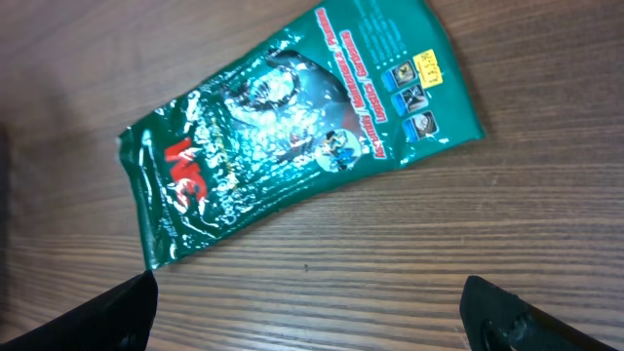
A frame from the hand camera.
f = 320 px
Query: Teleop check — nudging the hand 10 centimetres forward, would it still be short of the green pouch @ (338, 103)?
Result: Yes.
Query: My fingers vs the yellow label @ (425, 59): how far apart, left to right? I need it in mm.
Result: From here, 69 millimetres to the right.
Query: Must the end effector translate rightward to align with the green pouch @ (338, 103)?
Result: Yes.
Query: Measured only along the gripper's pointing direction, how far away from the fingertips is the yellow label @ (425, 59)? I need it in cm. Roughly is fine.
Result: I'd say 13 centimetres.
